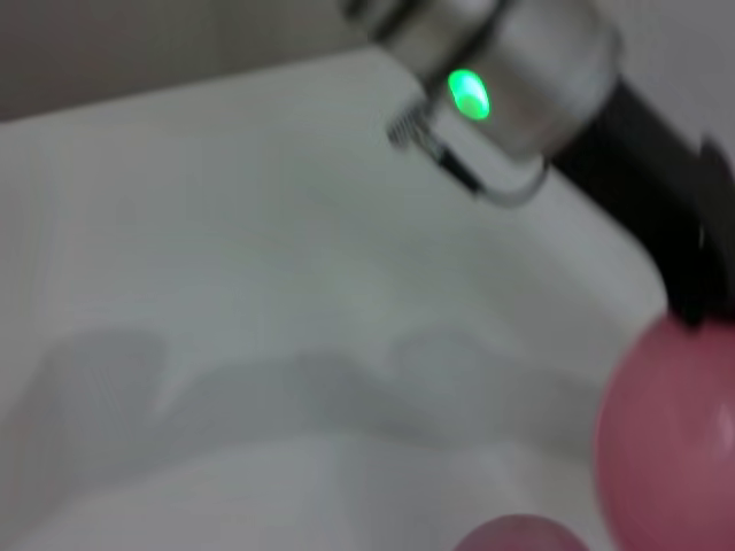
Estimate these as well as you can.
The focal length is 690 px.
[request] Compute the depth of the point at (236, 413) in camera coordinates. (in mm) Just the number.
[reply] 456
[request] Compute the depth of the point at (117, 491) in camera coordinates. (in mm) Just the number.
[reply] 416
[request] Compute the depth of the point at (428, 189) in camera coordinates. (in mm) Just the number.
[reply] 626
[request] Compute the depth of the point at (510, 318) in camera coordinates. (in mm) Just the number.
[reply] 523
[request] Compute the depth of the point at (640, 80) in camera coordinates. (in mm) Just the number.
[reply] 553
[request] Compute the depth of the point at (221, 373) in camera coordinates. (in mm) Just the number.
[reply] 479
